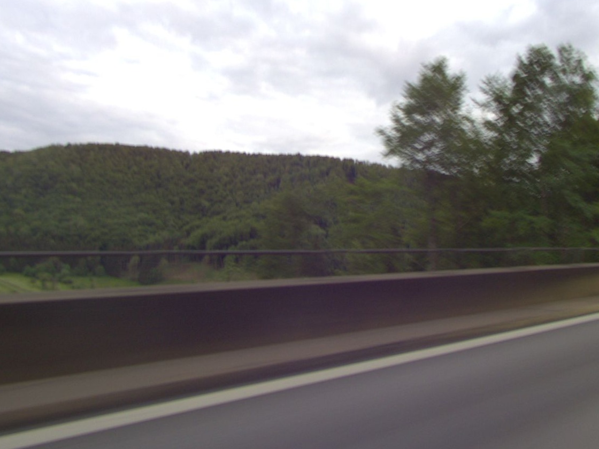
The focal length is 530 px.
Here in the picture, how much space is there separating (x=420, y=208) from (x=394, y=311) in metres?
44.1

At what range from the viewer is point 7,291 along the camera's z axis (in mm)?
4983

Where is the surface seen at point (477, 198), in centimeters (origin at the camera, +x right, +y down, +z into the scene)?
(1811, -252, 5335)

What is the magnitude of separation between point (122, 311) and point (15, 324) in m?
0.93

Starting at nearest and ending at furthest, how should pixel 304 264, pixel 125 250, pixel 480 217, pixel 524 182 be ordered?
pixel 125 250 → pixel 524 182 → pixel 480 217 → pixel 304 264

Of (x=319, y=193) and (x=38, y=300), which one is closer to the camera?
(x=38, y=300)

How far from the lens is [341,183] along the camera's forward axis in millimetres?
56970

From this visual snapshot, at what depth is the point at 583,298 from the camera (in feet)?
37.0

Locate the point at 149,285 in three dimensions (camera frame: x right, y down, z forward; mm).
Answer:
(-1573, 618, 5657)

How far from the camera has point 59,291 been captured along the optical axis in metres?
5.24

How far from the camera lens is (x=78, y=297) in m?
5.04

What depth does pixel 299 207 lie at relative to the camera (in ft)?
189

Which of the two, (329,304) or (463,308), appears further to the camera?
(463,308)

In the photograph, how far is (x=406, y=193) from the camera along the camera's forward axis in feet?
167

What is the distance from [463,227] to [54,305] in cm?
4632

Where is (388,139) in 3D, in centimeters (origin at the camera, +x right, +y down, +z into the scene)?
(790, -718, 4661)

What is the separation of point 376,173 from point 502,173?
13.9m

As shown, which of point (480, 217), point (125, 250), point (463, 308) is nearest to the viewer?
point (125, 250)

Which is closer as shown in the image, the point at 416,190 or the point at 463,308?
the point at 463,308

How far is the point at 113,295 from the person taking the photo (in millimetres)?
5226

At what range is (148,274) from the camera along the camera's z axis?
5.53 meters

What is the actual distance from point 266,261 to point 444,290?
5184 centimetres

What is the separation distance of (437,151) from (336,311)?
153ft
